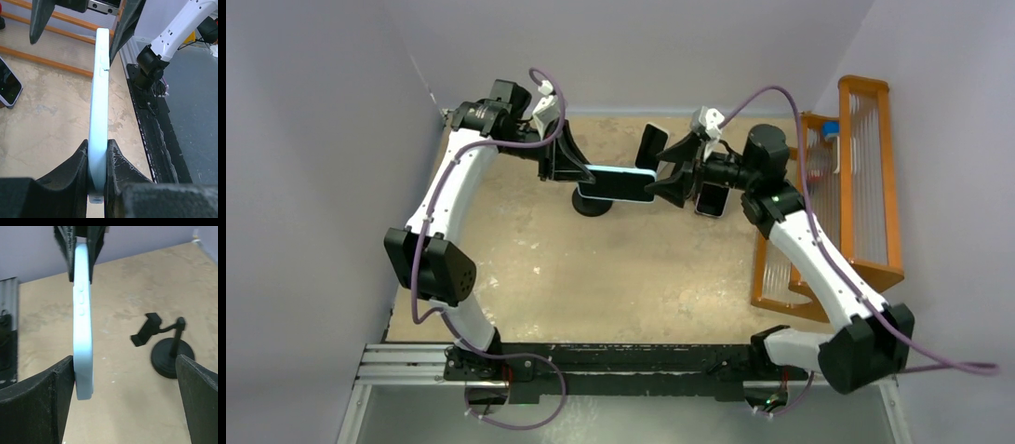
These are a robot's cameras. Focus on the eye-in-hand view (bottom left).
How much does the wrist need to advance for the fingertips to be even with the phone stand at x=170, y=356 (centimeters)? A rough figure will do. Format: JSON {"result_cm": 19}
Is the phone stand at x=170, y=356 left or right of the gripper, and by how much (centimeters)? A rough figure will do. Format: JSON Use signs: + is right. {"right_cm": 11}
